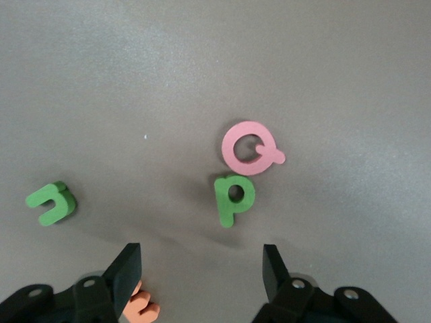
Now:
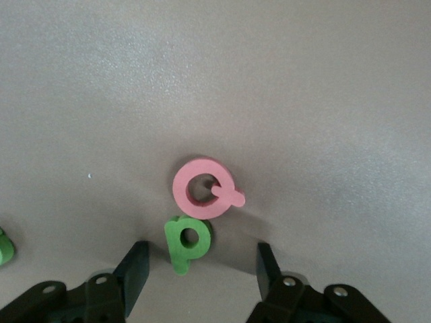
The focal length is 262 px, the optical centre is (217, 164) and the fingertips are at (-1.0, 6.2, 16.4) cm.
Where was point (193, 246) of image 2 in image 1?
[239, 201]
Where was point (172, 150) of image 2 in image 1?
[220, 114]
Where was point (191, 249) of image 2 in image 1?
[237, 203]
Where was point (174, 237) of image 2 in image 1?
[223, 193]
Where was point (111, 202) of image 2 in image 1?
[164, 160]
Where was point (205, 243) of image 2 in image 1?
[249, 198]
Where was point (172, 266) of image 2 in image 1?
[219, 220]
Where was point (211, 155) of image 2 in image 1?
[255, 119]
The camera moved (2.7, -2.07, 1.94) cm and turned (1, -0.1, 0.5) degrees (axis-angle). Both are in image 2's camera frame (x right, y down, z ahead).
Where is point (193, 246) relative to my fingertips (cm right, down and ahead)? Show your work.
In image 1: (239, 201)
Lens distortion: small
Without the rotation = (239, 201) rotated by (-1, 0.1, -0.5) degrees = (240, 205)
Shift in x = 240 - 193 = 47 px
Pixels from centre = 240 - 217 = 23 px
Depth = (focal length * move right - pixels from centre * move ahead) / shift = (262 * 2.7 - 23 * 1.94) / 47 = (707.4 - 44.62) / 47 = 662.78 / 47 = 14.1 cm
Right of the camera = (x - centre x) * depth / focal length = (193 - 217) * 14.1 / 262 = -1.3 cm
Down from the camera = (y - centre y) * depth / focal length = (246 - 164) * 14.1 / 262 = 4.4 cm
From the fingertips = (right, down, depth) - fingertips = (-1.3, 4.4, 14.1) - (-1.0, 6.2, 16.4) = (-0.3, -1.8, -2.3) cm
Between the fingers? no
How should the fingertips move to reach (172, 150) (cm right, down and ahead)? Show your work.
In image 1: (220, 114)
Lens distortion: small
Without the rotation = (220, 114) rotated by (-1, 0.1, -0.5) degrees = (220, 119)
Shift in x = 220 - 172 = 48 px
Pixels from centre = 220 - 217 = 3 px
Depth = (focal length * move right - pixels from centre * move ahead) / shift = (262 * 2.7 - 3 * 1.94) / 48 = (707.4 - 5.82) / 48 = 701.58 / 48 = 14.6 cm
Right of the camera = (x - centre x) * depth / focal length = (172 - 217) * 14.6 / 262 = -2.5 cm
Down from the camera = (y - centre y) * depth / focal length = (150 - 164) * 14.6 / 262 = -0.8 cm
From the fingertips = (right, down, depth) - fingertips = (-2.5, -0.8, 14.6) - (-1.0, 6.2, 16.4) = (-1.5, -7.0, -1.8) cm
Between the fingers? no
